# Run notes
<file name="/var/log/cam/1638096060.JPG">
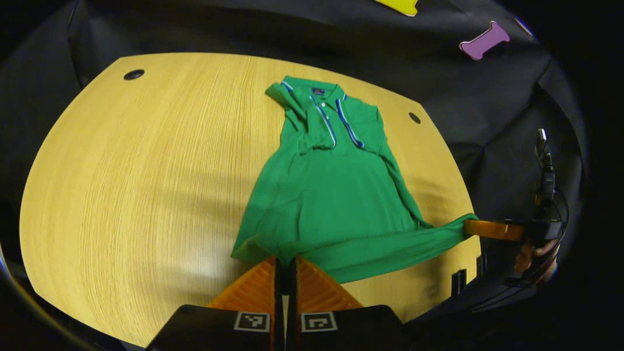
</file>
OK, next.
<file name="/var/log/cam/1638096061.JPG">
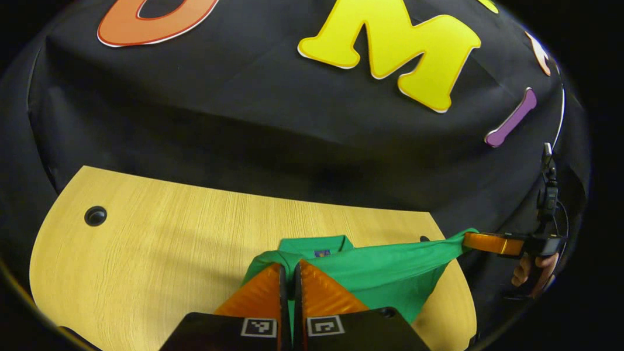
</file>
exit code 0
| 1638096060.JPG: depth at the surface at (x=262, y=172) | 24.7 centimetres |
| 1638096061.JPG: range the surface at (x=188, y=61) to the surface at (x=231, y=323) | 33.0 centimetres |
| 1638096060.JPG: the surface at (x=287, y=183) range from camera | 25.3 centimetres |
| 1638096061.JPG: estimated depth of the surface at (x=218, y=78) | 21.6 centimetres |
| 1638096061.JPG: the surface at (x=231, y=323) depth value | 5.4 centimetres |
